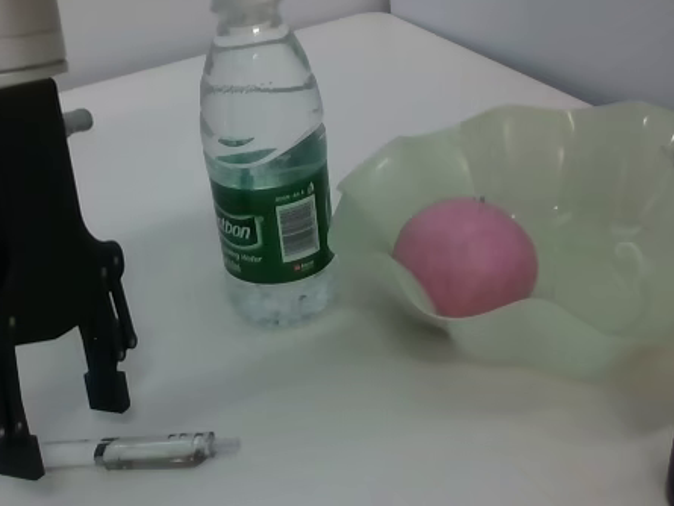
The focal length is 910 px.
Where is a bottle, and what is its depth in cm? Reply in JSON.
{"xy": [264, 171], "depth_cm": 42.9}
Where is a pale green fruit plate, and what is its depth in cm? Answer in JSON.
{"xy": [582, 332], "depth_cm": 36.1}
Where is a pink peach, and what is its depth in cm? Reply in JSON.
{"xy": [468, 253], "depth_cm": 41.8}
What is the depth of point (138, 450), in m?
0.404
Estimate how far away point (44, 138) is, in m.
0.339
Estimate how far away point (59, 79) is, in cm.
85.2
